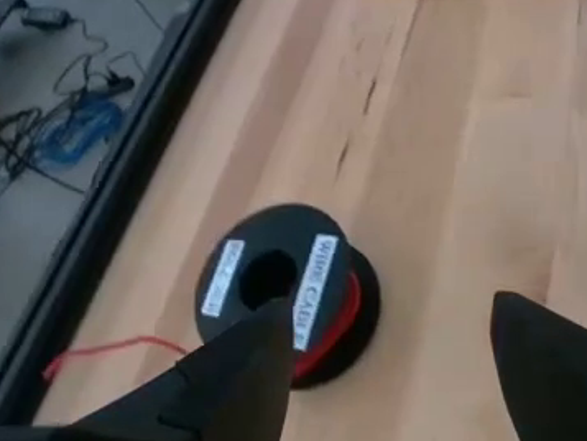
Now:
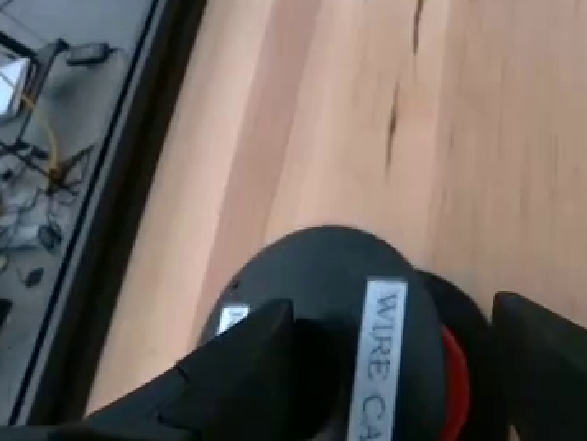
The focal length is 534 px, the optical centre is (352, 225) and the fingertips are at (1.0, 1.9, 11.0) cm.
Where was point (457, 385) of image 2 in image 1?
[353, 295]
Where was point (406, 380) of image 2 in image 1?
[329, 283]
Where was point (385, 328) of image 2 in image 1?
[322, 257]
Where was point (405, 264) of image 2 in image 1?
[339, 228]
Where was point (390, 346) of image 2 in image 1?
[323, 265]
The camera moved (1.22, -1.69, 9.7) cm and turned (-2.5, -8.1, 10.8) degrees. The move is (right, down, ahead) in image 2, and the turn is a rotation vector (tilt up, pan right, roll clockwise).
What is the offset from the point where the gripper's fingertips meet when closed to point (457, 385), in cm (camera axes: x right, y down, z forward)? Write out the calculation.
In image 1: (353, 295)
Lens distortion: small
With the camera's turn undone = (353, 295) rotated by (2.5, 8.1, -10.8) degrees = (439, 264)
Shift in y = 264 - 385 = -121 px
Pixels from centre = 264 - 225 = 39 px
Depth = (focal length * move down - pixels from centre * move ahead) / shift = (534 * (-1.69) - 39 * 9.7) / (-121) = (-902.46 - 378.3) / (-121) = -1280.76 / (-121) = 10.6 cm
Right of the camera = (x - centre x) * depth / focal length = (457 - 352) * 10.6 / 534 = 2.1 cm
Down from the camera = (y - centre y) * depth / focal length = (385 - 225) * 10.6 / 534 = 3.2 cm
Offset = (right, down, depth) - fingertips = (2.1, 3.2, 10.6) - (1.0, 1.9, 11.0) = (1.1, 1.3, -0.4) cm
Between the fingers? maybe
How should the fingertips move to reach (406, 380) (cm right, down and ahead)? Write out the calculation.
In image 1: (329, 283)
Lens distortion: small
With the camera's turn undone = (329, 283) rotated by (2.5, 8.1, -10.8) degrees = (413, 256)
Shift in y = 256 - 380 = -124 px
Pixels from centre = 256 - 225 = 31 px
Depth = (focal length * move down - pixels from centre * move ahead) / shift = (534 * (-1.69) - 31 * 9.7) / (-124) = (-902.46 - 300.7) / (-124) = -1203.16 / (-124) = 9.7 cm
Right of the camera = (x - centre x) * depth / focal length = (406 - 352) * 9.7 / 534 = 1.0 cm
Down from the camera = (y - centre y) * depth / focal length = (380 - 225) * 9.7 / 534 = 2.8 cm
Offset = (right, down, depth) - fingertips = (1.0, 2.8, 9.7) - (1.0, 1.9, 11.0) = (0.0, 0.9, -1.3) cm
Between the fingers? yes
